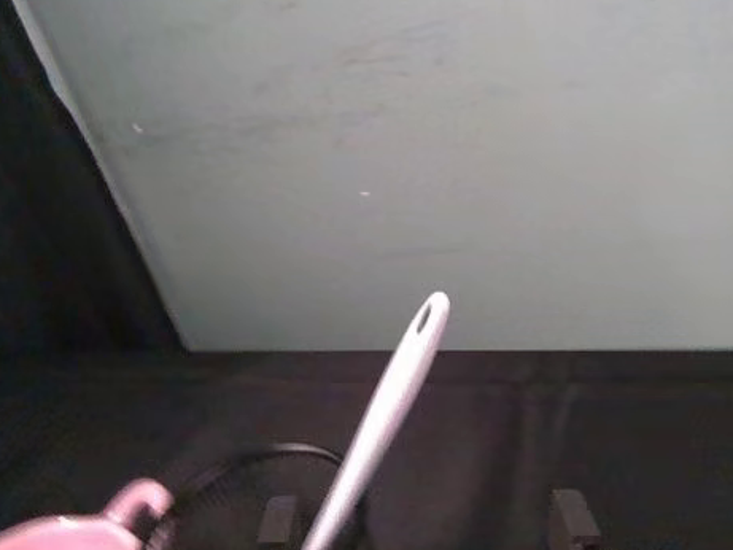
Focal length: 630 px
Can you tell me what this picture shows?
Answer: A pale utensil handle with a hole at its end stands up near a black round rim and a pink item with a loop handle, with a grey surface and dark cloth behind.
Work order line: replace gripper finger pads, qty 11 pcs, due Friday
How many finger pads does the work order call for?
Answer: 11 pcs
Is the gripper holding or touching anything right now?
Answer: No, nothing between the fingers
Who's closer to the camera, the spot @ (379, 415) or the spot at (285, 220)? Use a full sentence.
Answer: The spot @ (379, 415) and the spot at (285, 220) differ in depth, and the closer of them is the spot @ (379, 415).
